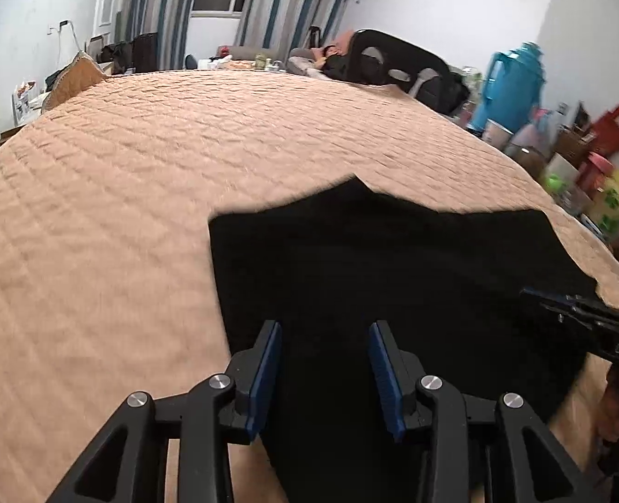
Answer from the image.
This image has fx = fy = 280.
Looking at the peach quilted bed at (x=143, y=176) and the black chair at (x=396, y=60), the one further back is the black chair.
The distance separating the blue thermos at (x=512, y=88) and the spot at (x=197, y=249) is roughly 0.842 m.
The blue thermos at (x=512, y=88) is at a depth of 0.529 m.
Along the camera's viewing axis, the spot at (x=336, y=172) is 0.257 m out.
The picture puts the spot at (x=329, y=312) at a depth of 0.137 m.
